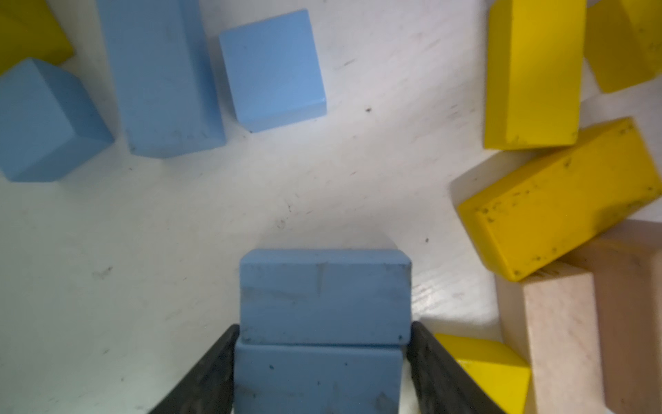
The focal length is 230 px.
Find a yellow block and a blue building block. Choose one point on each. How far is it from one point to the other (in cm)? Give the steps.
Yellow block: pixel (536, 30), depth ≈ 7.7 cm
Blue building block: pixel (270, 53), depth ≈ 7.6 cm
Gap in the image plane ≈ 8.9 cm
Depth gap = 7.7 − 7.6 = 0.1 cm
Distance = √(gap in the image plane² + depth gap²) = √(8.9² + 0.1²) = 8.9 cm
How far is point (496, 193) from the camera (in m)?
0.082
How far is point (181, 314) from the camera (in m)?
0.096
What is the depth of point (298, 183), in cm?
9.2
